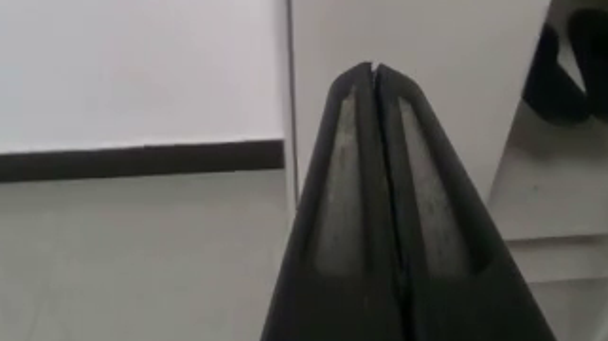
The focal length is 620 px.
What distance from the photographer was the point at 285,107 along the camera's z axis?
60.1 cm

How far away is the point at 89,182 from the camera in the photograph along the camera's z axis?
106.5 cm

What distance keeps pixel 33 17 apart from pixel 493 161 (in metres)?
0.625

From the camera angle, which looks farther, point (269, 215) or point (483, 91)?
point (269, 215)

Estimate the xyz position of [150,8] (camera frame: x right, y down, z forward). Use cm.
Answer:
(-20.7, -21.9, 82.9)

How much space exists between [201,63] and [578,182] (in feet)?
1.894

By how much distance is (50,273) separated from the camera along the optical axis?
972 mm

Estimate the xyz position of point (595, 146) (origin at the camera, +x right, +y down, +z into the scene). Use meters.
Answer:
(0.445, -0.037, 0.933)

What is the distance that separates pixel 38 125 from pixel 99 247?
0.212m

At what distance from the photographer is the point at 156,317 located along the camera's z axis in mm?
930

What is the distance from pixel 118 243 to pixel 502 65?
26.23 inches

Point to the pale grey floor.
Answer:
(42, 294)

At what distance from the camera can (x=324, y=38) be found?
54.5 centimetres

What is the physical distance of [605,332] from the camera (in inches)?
35.55

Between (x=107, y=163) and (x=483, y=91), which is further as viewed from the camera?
(x=107, y=163)

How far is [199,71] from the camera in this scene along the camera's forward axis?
92.0cm

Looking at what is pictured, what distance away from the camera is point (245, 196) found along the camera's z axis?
1048mm
